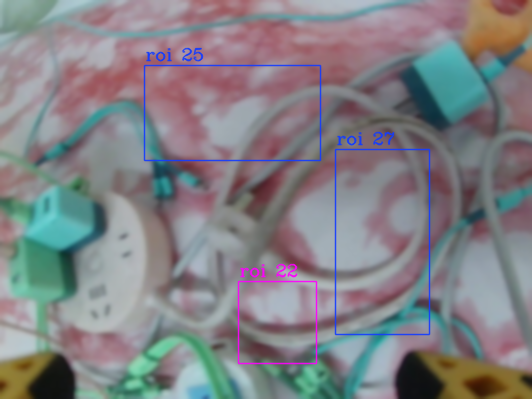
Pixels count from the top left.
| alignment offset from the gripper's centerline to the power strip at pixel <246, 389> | Right 0.4 centimeters, then down 9.4 centimeters |
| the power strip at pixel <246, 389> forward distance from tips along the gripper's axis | 6.3 centimeters |
